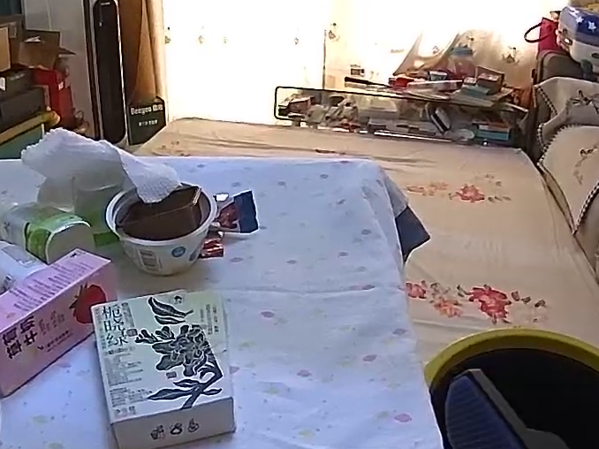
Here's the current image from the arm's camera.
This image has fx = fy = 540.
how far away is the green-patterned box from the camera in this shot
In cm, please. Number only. 31.5
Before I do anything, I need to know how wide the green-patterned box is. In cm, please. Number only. 7.7
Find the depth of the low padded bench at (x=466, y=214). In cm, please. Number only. 171.4
